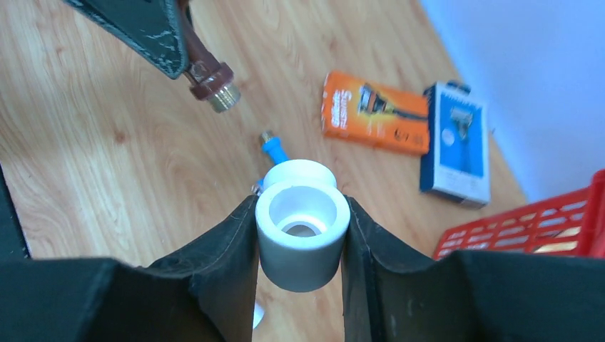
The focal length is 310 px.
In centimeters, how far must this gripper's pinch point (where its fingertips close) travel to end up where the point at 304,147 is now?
29.8

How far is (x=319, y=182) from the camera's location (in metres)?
0.12

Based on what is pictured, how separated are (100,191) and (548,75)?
26.58 inches

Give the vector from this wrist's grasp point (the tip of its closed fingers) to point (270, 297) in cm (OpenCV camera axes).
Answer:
(-2.9, 13.9, 22.5)

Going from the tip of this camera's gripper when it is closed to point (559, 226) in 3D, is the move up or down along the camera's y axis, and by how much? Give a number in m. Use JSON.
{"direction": "down", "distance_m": 0.038}

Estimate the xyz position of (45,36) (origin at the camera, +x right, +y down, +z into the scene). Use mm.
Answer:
(-309, -161, 368)

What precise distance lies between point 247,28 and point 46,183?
1.087ft

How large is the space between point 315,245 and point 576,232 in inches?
12.32

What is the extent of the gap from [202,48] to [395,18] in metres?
0.52

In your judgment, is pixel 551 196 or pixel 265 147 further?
pixel 551 196

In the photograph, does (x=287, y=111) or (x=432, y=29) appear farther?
(x=432, y=29)

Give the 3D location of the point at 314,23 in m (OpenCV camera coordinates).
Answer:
(0.025, -0.244, 0.508)

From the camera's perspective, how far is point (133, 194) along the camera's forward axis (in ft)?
1.17

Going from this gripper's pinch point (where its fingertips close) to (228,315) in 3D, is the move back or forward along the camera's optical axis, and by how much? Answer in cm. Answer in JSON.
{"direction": "back", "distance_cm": 6.9}

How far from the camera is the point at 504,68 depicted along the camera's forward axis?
0.55 m

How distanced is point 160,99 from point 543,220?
0.47 metres

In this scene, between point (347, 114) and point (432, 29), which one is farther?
point (432, 29)

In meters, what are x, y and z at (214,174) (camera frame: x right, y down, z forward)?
(-0.109, 0.007, 0.391)

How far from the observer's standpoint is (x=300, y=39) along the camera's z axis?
19.33 inches

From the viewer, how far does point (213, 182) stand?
38.9 cm

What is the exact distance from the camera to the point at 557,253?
276 mm

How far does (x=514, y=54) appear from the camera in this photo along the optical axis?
0.53 m

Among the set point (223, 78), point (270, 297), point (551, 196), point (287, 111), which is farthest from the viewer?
point (551, 196)

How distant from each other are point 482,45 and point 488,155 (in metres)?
0.21

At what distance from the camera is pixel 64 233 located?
0.32 m

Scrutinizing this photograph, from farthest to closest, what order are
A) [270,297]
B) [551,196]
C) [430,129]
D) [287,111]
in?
[551,196], [430,129], [287,111], [270,297]

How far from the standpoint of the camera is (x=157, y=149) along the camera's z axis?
0.38 meters
